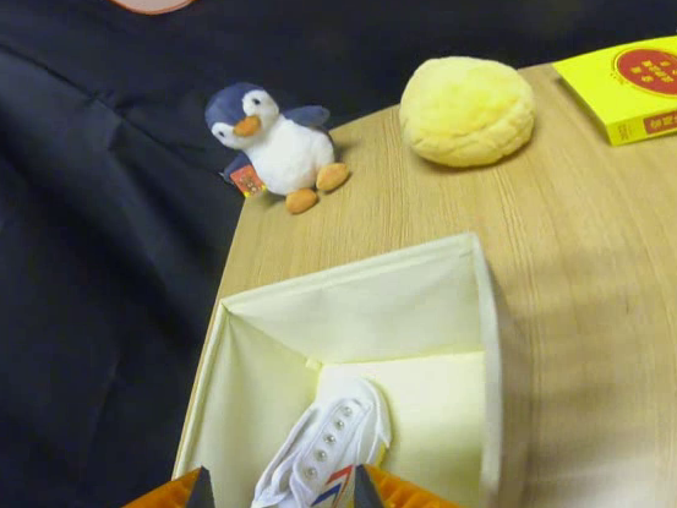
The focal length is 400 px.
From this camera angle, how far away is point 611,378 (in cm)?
24.7

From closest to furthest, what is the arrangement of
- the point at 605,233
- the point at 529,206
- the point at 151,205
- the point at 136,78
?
the point at 605,233, the point at 529,206, the point at 136,78, the point at 151,205

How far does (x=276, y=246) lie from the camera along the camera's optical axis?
587 millimetres

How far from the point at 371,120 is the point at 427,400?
1.622 feet

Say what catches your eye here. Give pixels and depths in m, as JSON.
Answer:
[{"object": "open storage box", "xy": [361, 301], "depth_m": 0.239}]

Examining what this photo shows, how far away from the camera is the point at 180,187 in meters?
0.909

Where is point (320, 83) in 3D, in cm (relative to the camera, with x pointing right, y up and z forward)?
(-2.2, 37.3, 70.3)

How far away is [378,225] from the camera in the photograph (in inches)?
19.06

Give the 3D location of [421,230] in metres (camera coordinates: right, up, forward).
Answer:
(0.093, 0.031, 0.444)

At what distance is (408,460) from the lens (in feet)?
0.901

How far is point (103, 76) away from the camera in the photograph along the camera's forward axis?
69.0 cm

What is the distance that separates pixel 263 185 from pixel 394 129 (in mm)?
216

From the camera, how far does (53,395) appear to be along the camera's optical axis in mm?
613

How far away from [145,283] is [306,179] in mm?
568

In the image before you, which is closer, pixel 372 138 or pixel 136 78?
pixel 372 138

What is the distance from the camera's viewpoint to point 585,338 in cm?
28.0

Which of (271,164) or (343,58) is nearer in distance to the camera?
(271,164)

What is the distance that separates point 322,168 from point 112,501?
0.895 meters
